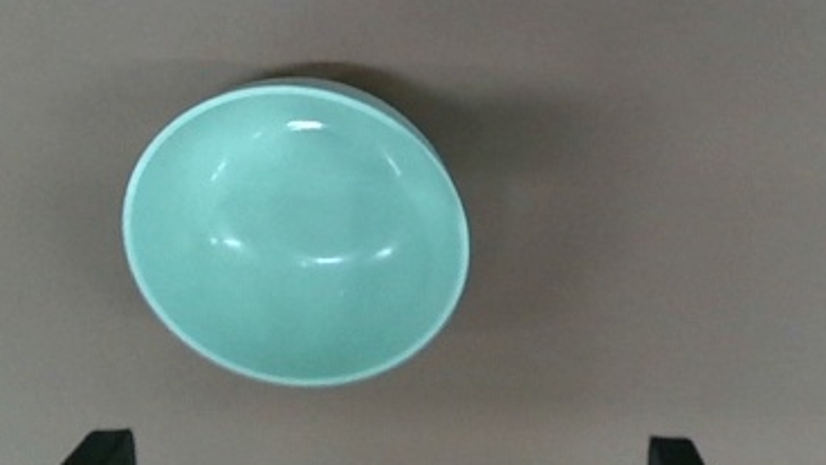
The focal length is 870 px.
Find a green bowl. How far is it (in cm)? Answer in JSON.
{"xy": [299, 241], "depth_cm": 39.3}
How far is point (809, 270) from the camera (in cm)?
40.6
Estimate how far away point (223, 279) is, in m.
0.384
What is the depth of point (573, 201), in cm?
39.4
